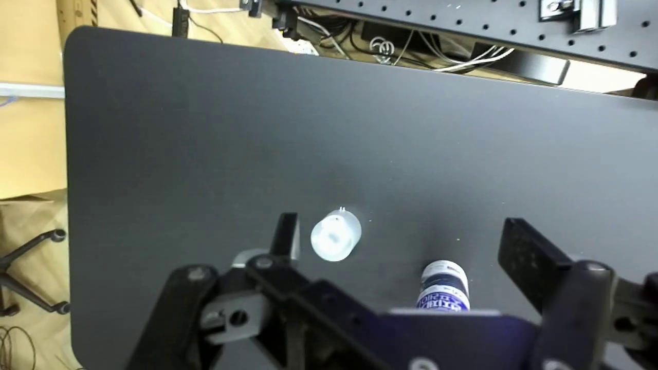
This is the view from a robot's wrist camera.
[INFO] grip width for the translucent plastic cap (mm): 77
